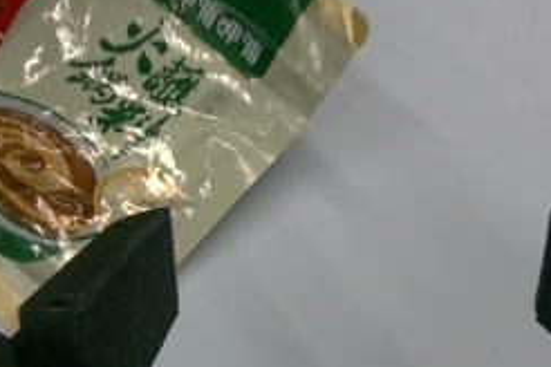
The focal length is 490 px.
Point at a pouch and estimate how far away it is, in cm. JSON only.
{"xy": [119, 117], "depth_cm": 20.0}
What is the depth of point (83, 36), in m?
0.21
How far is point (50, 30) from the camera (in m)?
0.21
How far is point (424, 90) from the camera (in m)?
0.28
